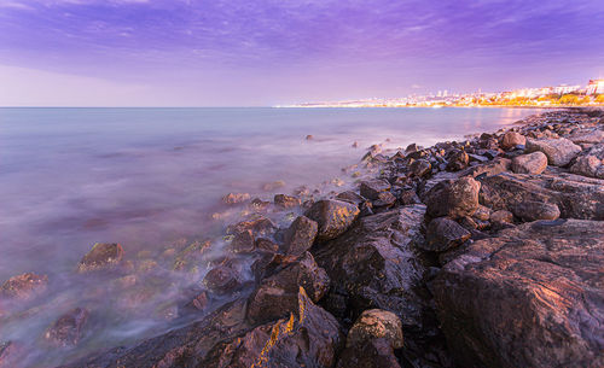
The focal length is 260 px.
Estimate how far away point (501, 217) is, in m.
3.71
